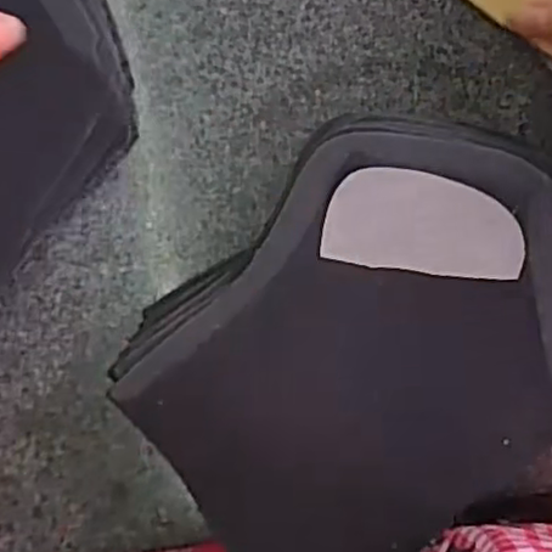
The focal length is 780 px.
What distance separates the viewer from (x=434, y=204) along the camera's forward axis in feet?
0.88

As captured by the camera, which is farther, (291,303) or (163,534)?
(163,534)

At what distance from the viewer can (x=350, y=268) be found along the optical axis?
0.28 m

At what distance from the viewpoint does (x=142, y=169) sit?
1.017 feet

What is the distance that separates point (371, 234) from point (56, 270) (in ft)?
0.41

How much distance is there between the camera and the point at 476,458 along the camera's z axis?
11.12 inches

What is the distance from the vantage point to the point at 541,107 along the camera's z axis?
0.982 feet

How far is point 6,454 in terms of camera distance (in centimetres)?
32.3

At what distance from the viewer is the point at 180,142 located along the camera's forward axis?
1.011ft

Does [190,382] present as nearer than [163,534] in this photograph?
Yes

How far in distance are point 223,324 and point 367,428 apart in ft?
0.20

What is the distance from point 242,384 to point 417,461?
6.7cm

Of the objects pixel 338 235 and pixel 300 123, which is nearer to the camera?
pixel 338 235

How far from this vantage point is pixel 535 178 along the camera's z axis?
266 millimetres

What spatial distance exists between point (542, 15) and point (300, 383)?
0.536 feet

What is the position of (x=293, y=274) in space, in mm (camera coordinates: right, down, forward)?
(7, -1, 279)

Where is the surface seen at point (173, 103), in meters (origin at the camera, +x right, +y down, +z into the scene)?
(-0.040, -0.067, 0.307)

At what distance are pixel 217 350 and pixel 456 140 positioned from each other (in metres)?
0.11

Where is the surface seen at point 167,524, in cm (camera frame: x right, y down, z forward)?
(-3.9, 9.2, 32.3)

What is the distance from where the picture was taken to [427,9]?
0.30m

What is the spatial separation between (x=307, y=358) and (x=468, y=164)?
8.8 centimetres
